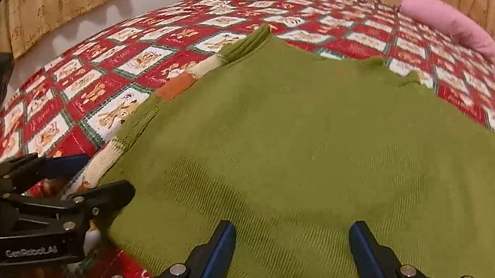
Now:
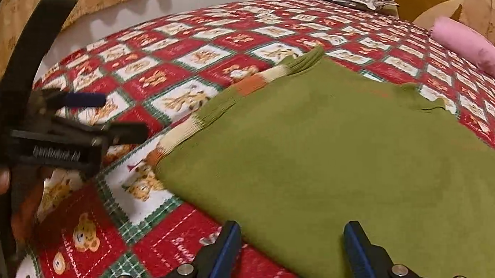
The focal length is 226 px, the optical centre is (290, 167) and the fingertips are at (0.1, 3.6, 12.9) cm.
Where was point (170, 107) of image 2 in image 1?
[103, 124]
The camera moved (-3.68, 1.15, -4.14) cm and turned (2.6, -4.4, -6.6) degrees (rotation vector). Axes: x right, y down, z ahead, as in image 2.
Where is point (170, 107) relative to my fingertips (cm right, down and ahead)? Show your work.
In image 1: (103, 124)
Lens distortion: too large to triangulate
Estimated depth ≈ 23.5 cm
Right of the camera ≈ -14.3 cm
Down from the camera ≈ -7.1 cm
Offset = (right, down, depth) − fingertips = (-14.3, -7.1, 23.5) − (0.1, 3.6, 12.9) = (-14.4, -10.7, 10.6) cm
Between the fingers? no
